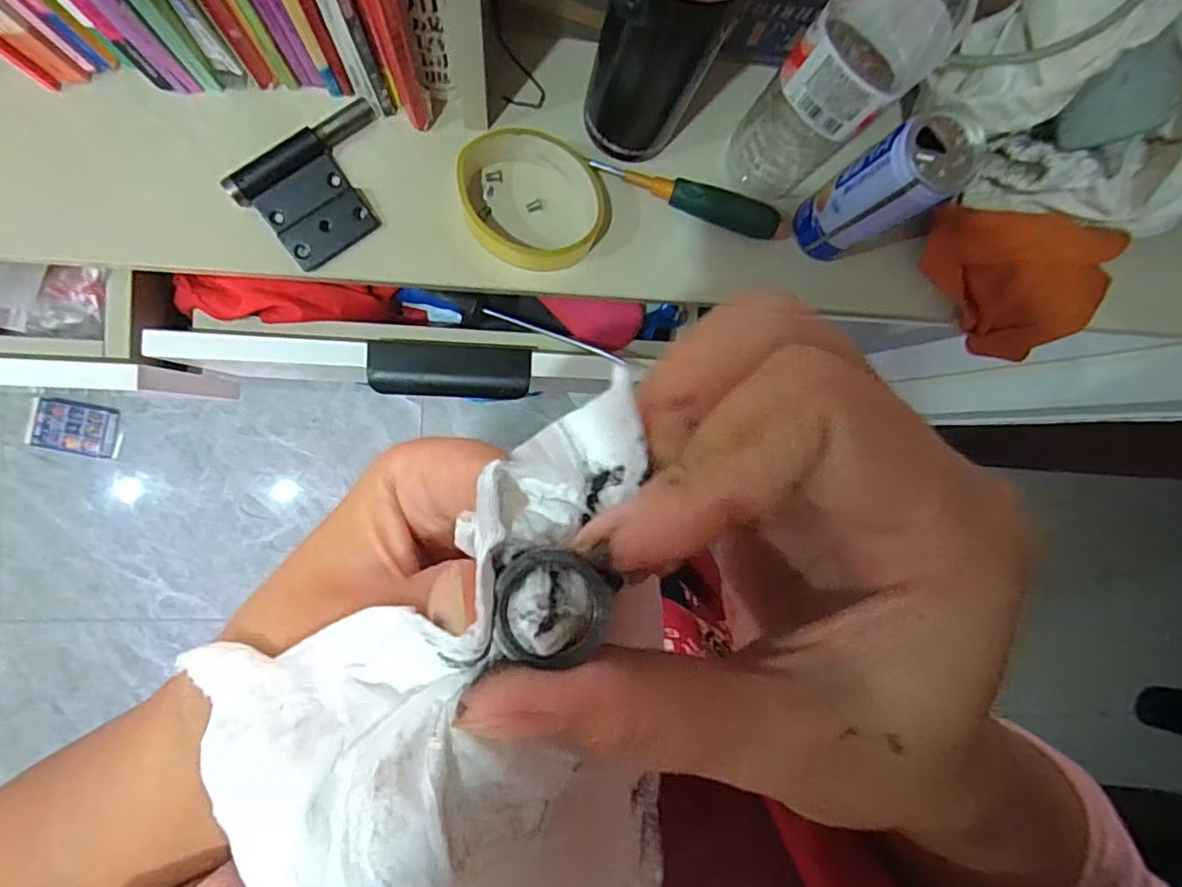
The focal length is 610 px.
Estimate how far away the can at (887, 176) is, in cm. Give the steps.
Opposite edges: (802, 252), (972, 122)
Actual size ≈ 14.3 cm
Size in pixels = √((972 − 802)² + (252 − 122)²) = 214 px
Depth = focal length × actual size / size in pixels = 610 × 14.3 / 214 = 40.8 cm
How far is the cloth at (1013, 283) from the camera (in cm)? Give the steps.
Opposite edges: (923, 247), (1128, 247)
Actual size ≈ 16.3 cm
Size in pixels = 1128 − 923 = 205 px
Depth = focal length × actual size / size in pixels = 610 × 16.3 / 205 = 48.5 cm
